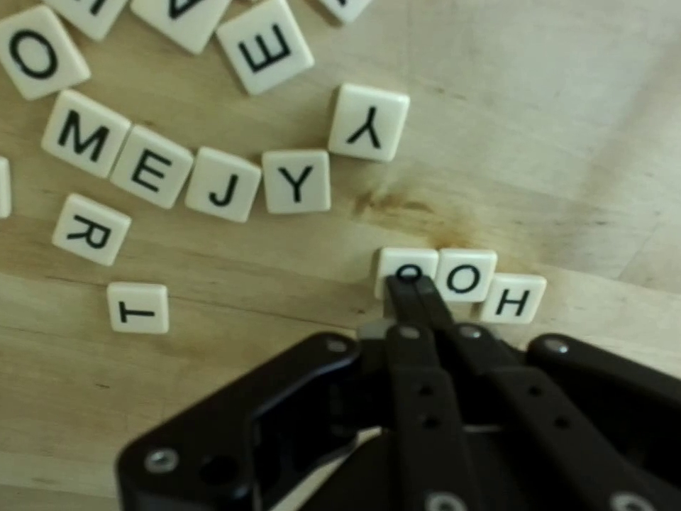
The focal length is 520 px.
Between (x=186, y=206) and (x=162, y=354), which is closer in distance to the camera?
(x=186, y=206)

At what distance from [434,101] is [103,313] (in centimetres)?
12.7

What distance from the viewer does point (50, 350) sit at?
0.596 feet

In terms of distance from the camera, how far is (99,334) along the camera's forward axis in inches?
7.06

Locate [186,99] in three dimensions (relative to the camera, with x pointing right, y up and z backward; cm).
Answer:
(-4.1, 4.2, -13.8)

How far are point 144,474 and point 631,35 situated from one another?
0.151 metres

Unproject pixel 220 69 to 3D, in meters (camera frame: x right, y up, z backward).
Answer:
(-0.031, 0.048, -0.134)

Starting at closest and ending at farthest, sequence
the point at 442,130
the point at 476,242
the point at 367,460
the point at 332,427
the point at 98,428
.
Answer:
the point at 367,460 < the point at 332,427 < the point at 442,130 < the point at 476,242 < the point at 98,428

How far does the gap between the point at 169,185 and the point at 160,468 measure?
0.282ft

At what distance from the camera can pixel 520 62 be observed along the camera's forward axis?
0.459 ft

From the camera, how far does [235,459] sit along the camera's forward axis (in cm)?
8.6

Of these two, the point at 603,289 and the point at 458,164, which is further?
the point at 603,289

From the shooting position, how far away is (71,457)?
21.4 cm

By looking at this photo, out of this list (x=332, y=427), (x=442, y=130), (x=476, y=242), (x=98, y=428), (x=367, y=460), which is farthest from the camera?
(x=98, y=428)

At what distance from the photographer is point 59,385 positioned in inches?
7.52

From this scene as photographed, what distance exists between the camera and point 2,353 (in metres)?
0.181

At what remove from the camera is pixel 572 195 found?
0.163 m

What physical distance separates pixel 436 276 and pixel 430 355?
0.060 meters

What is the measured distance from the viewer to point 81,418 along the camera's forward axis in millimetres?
201

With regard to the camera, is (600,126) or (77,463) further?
(77,463)

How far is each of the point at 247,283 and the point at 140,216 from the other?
0.131 feet

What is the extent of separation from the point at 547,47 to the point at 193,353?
148mm

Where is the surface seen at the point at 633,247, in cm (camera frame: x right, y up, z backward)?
(9.5, 0.3, -17.5)
